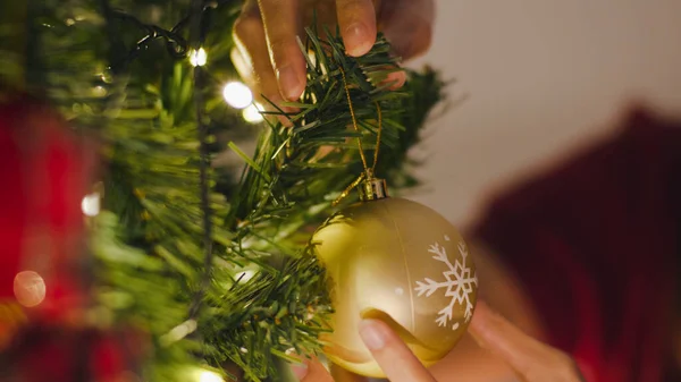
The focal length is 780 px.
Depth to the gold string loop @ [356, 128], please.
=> Around 29.2 centimeters
